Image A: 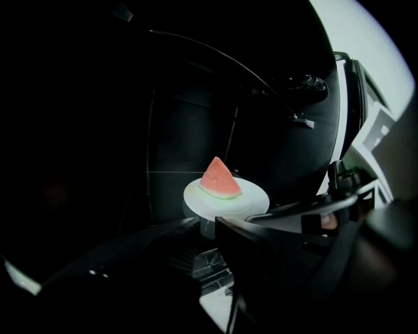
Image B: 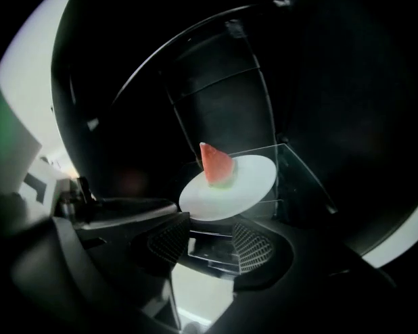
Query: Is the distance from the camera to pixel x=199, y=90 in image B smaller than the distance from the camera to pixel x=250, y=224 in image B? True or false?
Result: False
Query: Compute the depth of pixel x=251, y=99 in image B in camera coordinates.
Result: The camera is 23.0 centimeters from pixel x=251, y=99 in image B.
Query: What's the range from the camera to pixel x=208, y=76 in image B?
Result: Depth: 22.7 centimeters.
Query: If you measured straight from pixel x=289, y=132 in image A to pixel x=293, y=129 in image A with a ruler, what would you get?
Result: About 1.4 centimeters, straight-line.
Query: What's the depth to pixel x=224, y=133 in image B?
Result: Looks like 30.7 centimeters.
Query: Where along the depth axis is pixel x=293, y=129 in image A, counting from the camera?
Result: 19.6 centimeters.
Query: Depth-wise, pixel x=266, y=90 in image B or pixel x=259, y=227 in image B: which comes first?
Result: The closer one is pixel x=259, y=227 in image B.
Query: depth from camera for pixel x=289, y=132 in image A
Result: The camera is 20.6 centimeters from pixel x=289, y=132 in image A.
